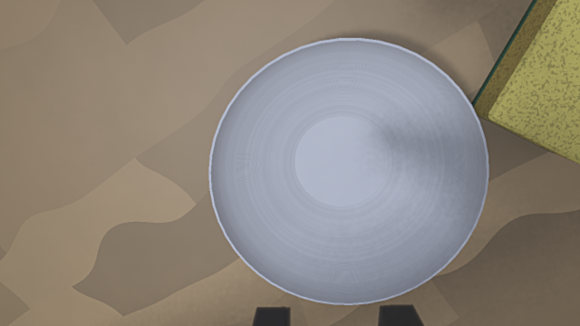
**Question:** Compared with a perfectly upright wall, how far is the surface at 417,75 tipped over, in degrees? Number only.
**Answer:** 38

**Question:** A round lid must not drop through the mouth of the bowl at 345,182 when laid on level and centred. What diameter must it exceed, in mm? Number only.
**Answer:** 154

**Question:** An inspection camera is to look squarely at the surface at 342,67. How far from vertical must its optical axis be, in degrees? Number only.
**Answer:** 44

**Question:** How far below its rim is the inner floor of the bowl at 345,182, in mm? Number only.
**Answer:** 46

